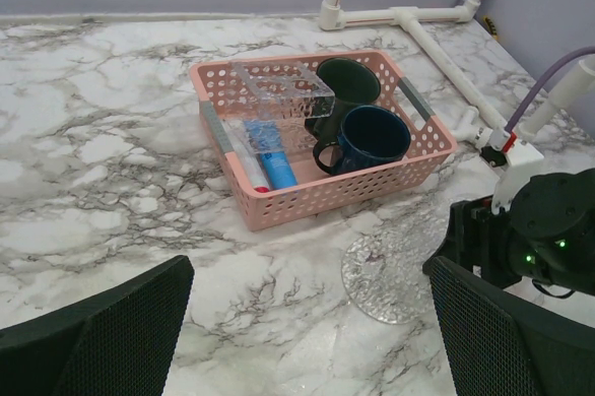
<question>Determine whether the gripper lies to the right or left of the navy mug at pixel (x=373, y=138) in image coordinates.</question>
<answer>Left</answer>
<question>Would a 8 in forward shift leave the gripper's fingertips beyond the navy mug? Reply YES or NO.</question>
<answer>NO</answer>
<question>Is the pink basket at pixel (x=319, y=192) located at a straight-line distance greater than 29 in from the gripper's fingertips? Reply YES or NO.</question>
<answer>NO</answer>
